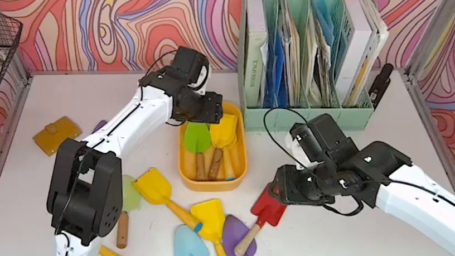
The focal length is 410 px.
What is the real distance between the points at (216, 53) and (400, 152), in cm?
73.3
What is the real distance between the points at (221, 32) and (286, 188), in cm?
59.7
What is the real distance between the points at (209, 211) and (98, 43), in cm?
59.0
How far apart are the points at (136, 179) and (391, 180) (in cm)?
61.9
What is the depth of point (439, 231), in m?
0.489
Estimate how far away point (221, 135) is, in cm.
106.4
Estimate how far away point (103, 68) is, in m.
1.244
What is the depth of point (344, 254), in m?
0.886
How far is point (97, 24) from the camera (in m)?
1.144
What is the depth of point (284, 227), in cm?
92.6
